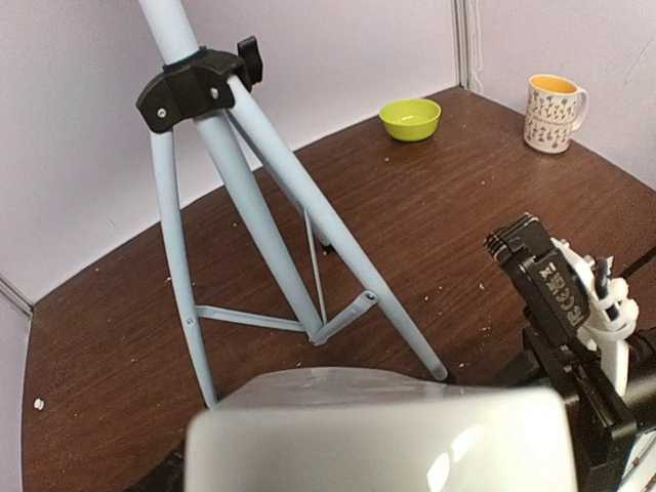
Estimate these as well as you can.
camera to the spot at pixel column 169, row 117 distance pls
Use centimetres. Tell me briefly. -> Approximately 15.2 centimetres.
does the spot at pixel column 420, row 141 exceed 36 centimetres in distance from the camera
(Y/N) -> Y
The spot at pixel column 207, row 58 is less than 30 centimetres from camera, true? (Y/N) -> Y
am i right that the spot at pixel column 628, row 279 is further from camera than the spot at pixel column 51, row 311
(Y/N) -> N
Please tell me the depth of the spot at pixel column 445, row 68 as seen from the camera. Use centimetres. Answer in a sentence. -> It's roughly 73.2 centimetres from the lens.
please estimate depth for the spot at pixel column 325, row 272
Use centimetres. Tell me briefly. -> Close to 44.1 centimetres.
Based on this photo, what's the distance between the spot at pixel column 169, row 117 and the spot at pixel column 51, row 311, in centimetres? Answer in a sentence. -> They're about 62.9 centimetres apart.
